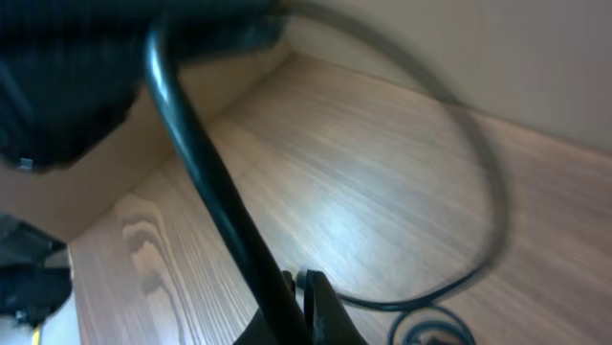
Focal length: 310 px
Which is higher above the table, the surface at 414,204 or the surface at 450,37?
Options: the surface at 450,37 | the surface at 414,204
the surface at 450,37
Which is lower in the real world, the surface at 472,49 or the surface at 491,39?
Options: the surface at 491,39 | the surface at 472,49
the surface at 472,49
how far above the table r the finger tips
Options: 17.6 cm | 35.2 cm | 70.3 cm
35.2 cm
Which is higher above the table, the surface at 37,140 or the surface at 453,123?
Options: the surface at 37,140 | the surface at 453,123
the surface at 37,140
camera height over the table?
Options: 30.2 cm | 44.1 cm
44.1 cm
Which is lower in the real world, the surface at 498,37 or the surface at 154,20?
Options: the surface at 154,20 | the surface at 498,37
the surface at 498,37
